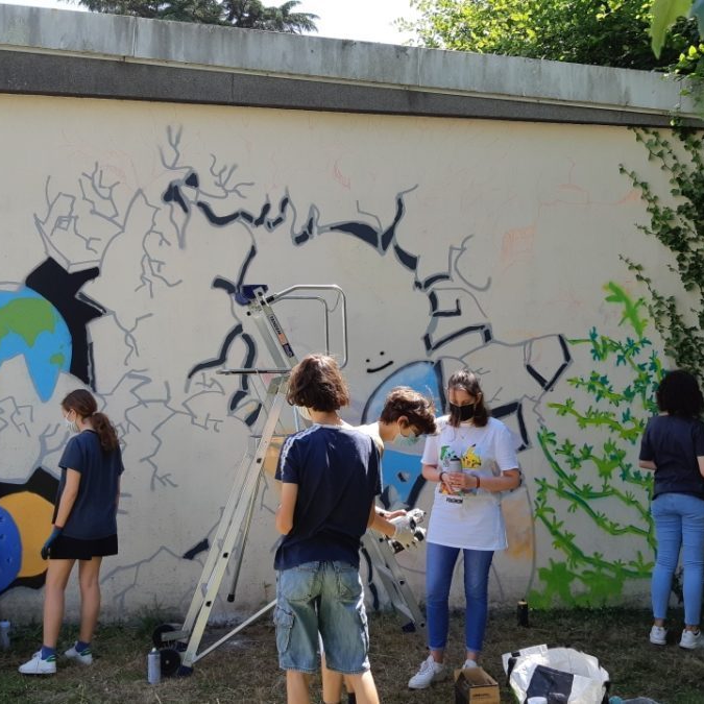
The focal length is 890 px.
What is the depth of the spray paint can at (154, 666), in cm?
469.5
